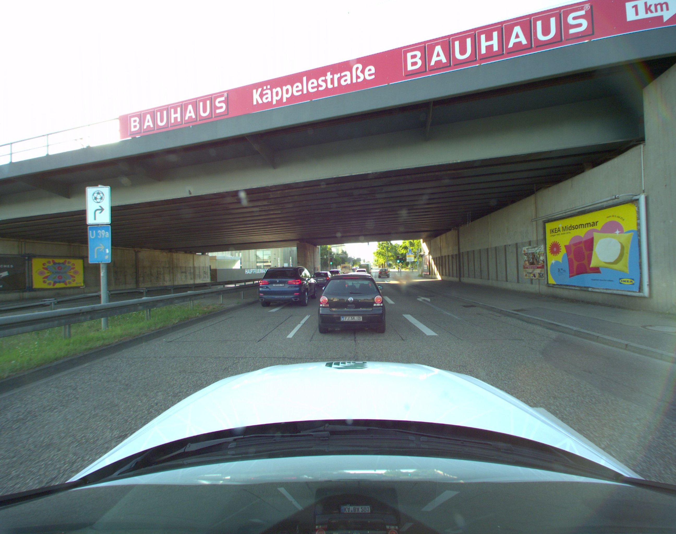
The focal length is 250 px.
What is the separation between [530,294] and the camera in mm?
11407

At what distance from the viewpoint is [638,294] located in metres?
6.96

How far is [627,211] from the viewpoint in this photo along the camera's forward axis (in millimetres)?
7224

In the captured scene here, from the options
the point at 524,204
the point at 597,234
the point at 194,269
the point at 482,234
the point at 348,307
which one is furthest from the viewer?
the point at 194,269

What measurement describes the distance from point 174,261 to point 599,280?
1651 inches

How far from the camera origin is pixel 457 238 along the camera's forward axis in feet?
69.5

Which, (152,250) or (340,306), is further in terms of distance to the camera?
(152,250)

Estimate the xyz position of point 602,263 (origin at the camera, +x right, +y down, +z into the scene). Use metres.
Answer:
(8.28, -0.06, 8.06)

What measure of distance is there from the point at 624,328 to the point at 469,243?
1438 centimetres

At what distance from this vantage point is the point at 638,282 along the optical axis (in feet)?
22.9

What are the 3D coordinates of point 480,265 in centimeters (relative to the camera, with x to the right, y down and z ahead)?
(928, -4, 1700)

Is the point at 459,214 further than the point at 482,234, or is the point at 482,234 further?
the point at 459,214

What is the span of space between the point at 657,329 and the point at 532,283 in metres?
6.99

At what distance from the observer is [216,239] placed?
84.7 ft

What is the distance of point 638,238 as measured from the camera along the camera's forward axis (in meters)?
6.92

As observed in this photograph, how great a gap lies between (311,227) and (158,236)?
13.8 meters

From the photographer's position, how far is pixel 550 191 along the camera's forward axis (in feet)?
34.2

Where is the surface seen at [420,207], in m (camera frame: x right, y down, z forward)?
(4.73, -3.47, 15.47)

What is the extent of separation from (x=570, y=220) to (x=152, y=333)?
13.6 m

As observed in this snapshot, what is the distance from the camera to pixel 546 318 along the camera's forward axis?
6.79 meters

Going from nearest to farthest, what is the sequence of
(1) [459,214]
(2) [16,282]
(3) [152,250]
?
1. (1) [459,214]
2. (2) [16,282]
3. (3) [152,250]

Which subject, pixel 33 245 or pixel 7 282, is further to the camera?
pixel 33 245

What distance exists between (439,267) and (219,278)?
38.8 metres
